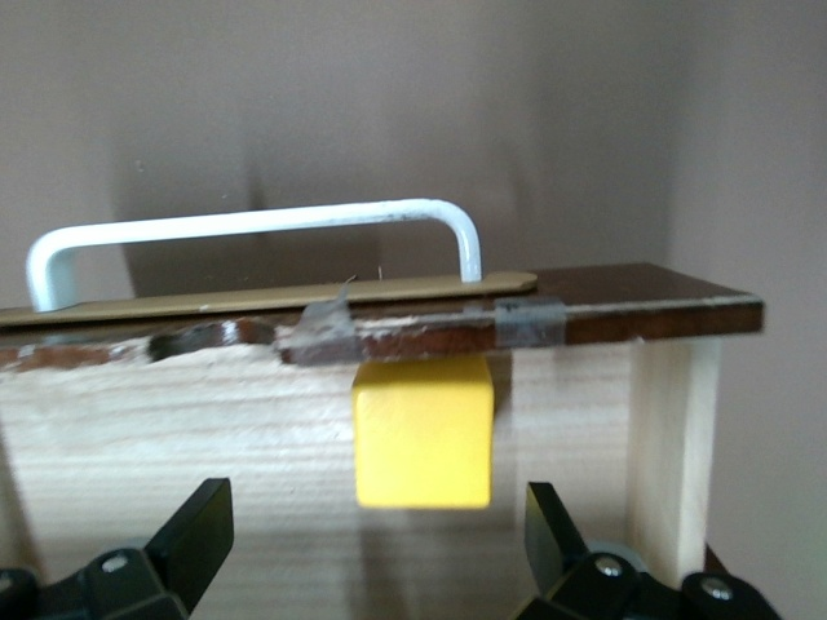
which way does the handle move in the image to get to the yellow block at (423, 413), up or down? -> down
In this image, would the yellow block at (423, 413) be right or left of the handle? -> right
